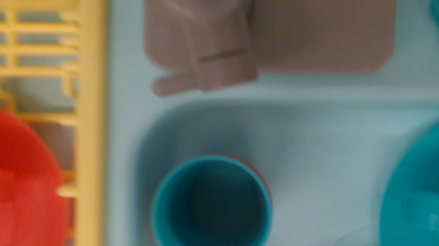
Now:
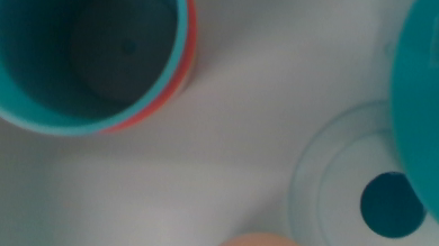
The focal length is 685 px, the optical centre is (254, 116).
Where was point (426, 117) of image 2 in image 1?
[400, 240]
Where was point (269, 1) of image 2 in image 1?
[306, 164]
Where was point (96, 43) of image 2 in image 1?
[204, 195]
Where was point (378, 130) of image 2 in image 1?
[372, 243]
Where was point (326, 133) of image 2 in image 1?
[340, 244]
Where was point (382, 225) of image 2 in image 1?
out of view
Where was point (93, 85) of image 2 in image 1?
[203, 221]
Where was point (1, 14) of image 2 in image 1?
[171, 205]
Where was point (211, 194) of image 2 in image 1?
out of view
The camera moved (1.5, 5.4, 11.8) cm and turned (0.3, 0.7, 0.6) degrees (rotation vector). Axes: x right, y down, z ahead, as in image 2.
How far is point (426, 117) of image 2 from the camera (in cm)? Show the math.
Match in image 1: (400, 240)
Lens distortion: small
Without the rotation = (400, 240) rotated by (-0.3, -0.7, -0.6) degrees = (393, 242)
Disparity in y = 242 − 117 = 125 px
Pixels from centre = 242 − 116 = 126 px
Depth = (focal length × move down − pixels from centre × move ahead) / disparity = (685 × 5.4 − 126 × 11.8) / 125 = (3699 − 1486.8) / 125 = 2212.2 / 125 = 17.7 cm
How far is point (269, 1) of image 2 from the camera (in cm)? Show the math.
Match in image 1: (306, 164)
Lens distortion: small
Without the rotation = (306, 164) rotated by (-0.3, -0.7, -0.6) degrees = (298, 167)
Disparity in y = 167 − 1 = 166 px
Pixels from centre = 167 − 116 = 51 px
Depth = (focal length × move down − pixels from centre × move ahead) / disparity = (685 × 5.4 − 51 × 11.8) / 166 = (3699 − 601.8) / 166 = 3097.2 / 166 = 18.7 cm
